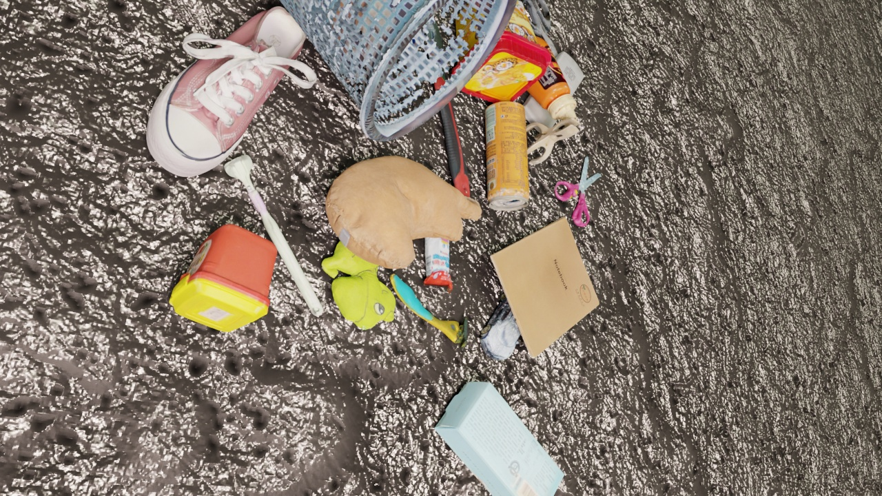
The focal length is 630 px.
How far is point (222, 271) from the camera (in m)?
0.56
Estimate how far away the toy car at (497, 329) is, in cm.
84.3
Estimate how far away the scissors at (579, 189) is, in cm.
100.8
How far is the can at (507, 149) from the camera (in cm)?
88.6
